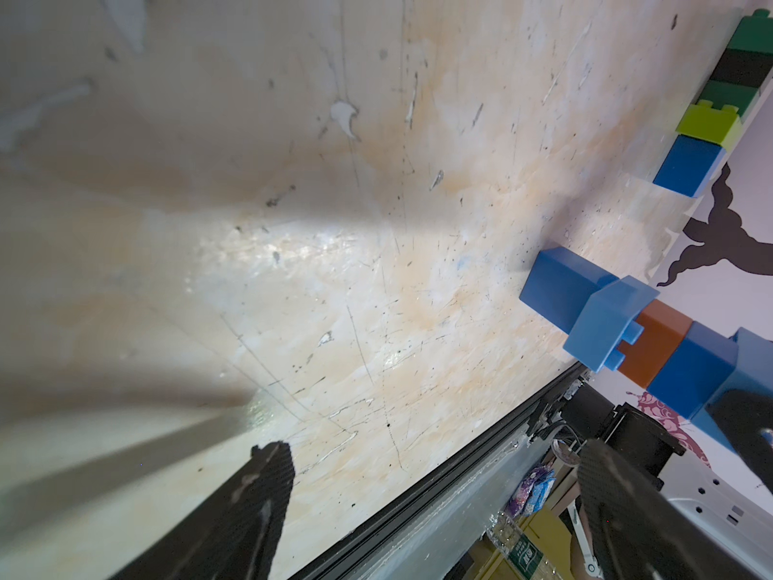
How far forward is the blue lego brick near x=607, y=325, measured from the fingertips along where the gripper points? -> Approximately 0.064 meters.
The blue lego brick near x=607, y=325 sits on which side of the fingers, left or right? -> Right.
